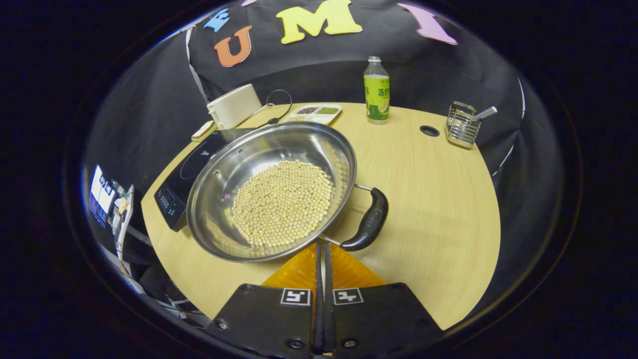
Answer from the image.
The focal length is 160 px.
Roughly how far is the pot located at (224, 200) from pixel (361, 140) in the actual scene (centimeters)? No need to be exact.
Answer: Around 32 centimeters, point to point.
closer to camera: the pot located at (224, 200) or the green-labelled bottle located at (376, 89)?
Answer: The pot, by the look of it.
How far does the camera sit from the white toaster located at (234, 106) (centimeters)? No need to be exact.
Answer: The white toaster located at (234, 106) sits about 51 centimeters away.
For the log: distance between the desk located at (433, 200) and the divided dish located at (313, 112) (centimeters)? No need to be exact.
Answer: Roughly 43 centimeters in a straight line.
Between the green-labelled bottle located at (376, 89) and the white toaster located at (234, 106), what's the distance (centimeters)? No need to be exact.
Answer: They're about 53 centimeters apart.
Estimate the distance from the camera to the desk located at (433, 200). In centimeters, please. No need to be exact.
Answer: Somewhere near 21 centimeters.
